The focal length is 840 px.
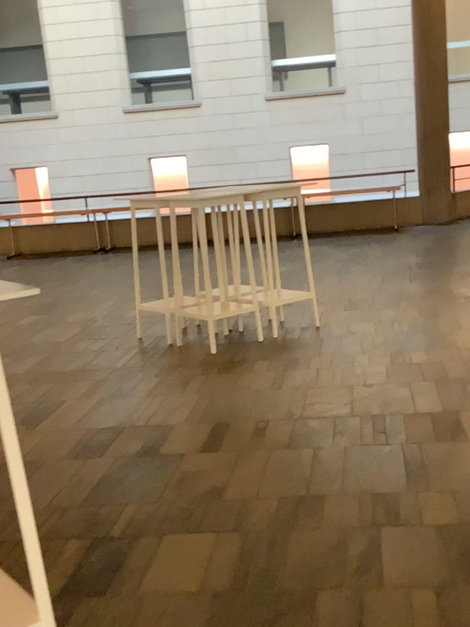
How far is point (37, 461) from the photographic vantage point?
433 centimetres

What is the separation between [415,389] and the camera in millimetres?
4902

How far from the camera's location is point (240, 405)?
4.95 m

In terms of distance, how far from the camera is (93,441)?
15.0 ft

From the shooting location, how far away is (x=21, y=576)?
2.77 metres

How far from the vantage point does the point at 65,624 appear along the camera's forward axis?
277 cm

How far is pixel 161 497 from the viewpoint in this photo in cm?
375

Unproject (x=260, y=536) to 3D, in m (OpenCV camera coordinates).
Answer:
(0.10, 0.87, 3.26)

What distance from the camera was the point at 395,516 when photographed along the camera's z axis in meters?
3.32

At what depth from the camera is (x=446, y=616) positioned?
259cm
